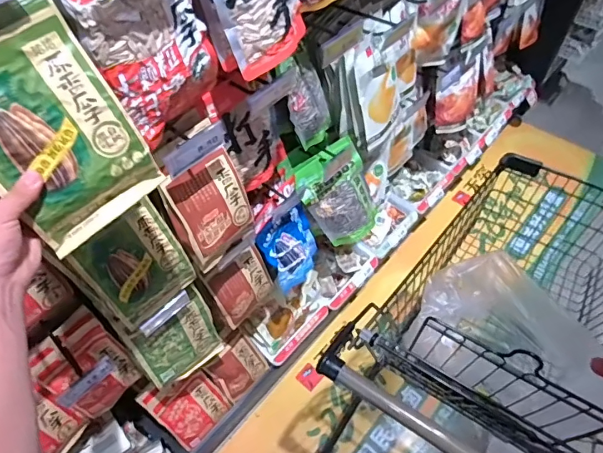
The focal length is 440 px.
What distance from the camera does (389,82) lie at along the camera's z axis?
41.60 inches

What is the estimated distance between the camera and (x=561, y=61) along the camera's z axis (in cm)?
206.4

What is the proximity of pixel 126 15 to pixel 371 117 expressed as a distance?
674mm

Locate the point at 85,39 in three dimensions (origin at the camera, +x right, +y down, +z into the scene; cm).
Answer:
(-22.9, -19.8, 45.8)

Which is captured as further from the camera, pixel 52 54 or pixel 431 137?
pixel 431 137

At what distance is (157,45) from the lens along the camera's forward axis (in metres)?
0.52

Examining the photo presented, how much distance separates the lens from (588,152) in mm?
2138

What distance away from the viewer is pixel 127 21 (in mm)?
475

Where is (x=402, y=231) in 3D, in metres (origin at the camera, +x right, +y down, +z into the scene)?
(0.363, 0.019, 1.613)

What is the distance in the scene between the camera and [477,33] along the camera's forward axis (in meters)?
1.31

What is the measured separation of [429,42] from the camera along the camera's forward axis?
1.20 metres

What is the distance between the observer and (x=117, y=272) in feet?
2.19

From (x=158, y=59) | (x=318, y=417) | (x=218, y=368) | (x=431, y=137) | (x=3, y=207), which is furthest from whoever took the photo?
(x=431, y=137)

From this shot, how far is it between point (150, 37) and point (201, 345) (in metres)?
0.67

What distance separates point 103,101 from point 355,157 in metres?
0.75

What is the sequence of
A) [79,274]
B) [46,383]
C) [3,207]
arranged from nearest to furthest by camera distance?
[3,207], [79,274], [46,383]

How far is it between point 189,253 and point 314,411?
889mm

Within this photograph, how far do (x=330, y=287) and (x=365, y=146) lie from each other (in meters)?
0.55

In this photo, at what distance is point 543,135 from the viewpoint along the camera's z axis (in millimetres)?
2221

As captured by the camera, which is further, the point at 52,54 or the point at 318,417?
the point at 318,417

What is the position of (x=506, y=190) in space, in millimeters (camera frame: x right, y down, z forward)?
(519, -91, 1151)

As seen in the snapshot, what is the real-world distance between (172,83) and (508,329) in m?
0.99

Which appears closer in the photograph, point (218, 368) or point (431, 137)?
point (218, 368)
